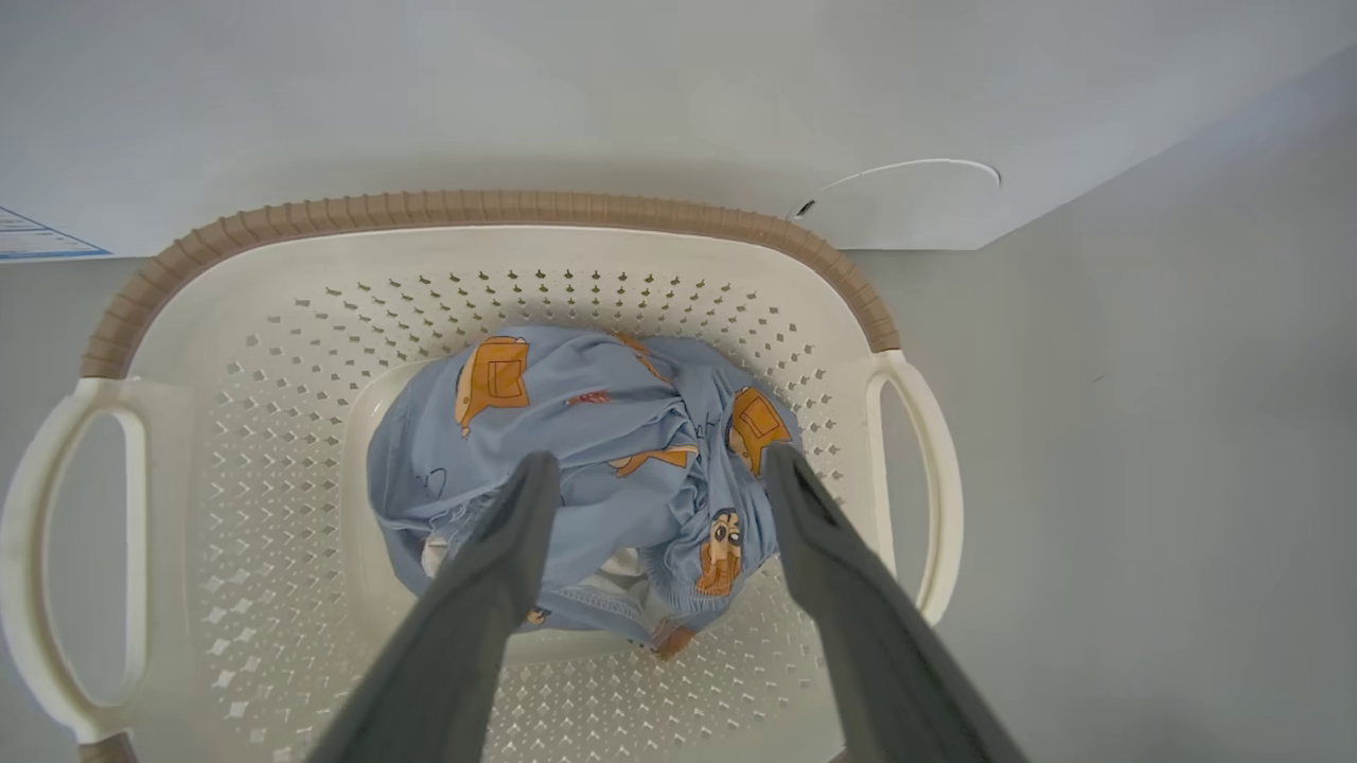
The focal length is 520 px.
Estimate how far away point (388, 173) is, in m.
0.214
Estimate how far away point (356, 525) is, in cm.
27.2
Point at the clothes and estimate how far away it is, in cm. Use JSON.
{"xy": [594, 413], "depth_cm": 25.2}
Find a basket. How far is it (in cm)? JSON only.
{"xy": [477, 207], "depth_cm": 19.6}
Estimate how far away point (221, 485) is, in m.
0.211
